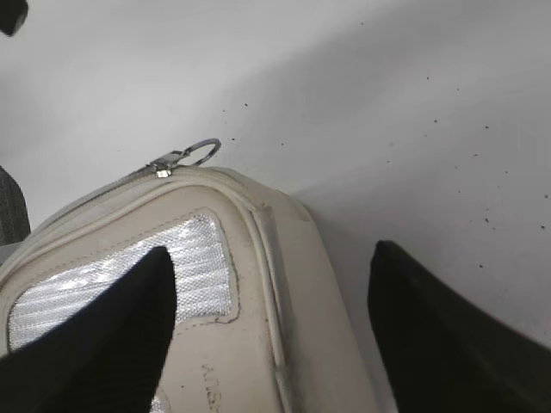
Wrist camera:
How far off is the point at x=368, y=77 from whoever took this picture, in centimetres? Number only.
30
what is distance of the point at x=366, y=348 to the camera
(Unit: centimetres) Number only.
28
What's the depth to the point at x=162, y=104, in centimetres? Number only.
35
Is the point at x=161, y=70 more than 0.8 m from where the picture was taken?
no
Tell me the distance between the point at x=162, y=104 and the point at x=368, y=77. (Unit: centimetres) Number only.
17
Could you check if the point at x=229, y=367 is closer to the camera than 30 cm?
yes
